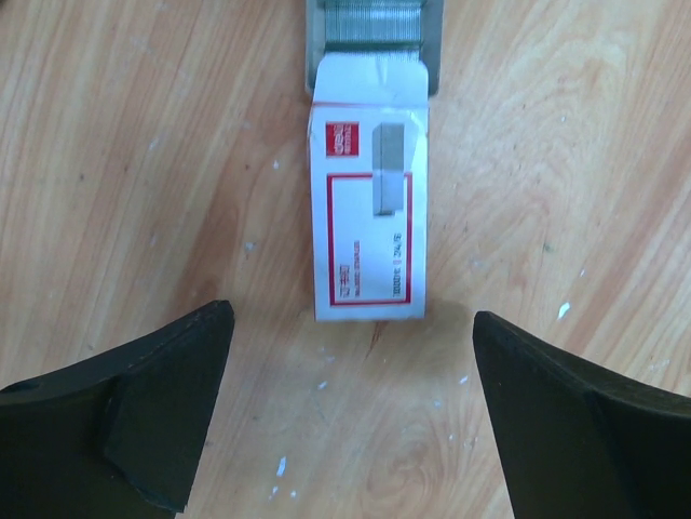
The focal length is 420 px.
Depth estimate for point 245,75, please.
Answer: That's 5.4 inches.
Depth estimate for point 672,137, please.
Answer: That's 5.9 inches.
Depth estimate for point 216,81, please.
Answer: That's 5.4 inches.
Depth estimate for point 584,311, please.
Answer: That's 6.4 inches.
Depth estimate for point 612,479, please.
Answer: That's 2.7 inches.
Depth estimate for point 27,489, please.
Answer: That's 2.5 inches.
